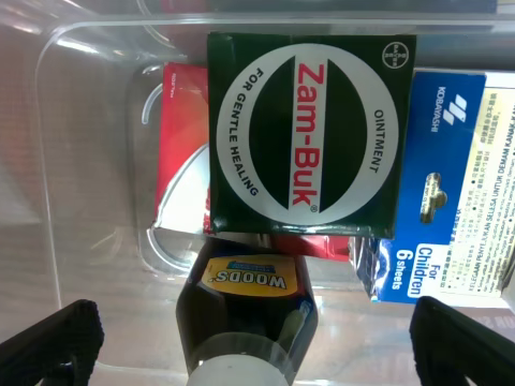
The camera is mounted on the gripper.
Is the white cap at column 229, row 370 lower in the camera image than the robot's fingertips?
yes
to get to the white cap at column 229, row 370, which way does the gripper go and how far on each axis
left by 0.4 centimetres, down by 1.1 centimetres, back by 0.8 centimetres
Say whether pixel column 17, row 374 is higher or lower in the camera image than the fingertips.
lower
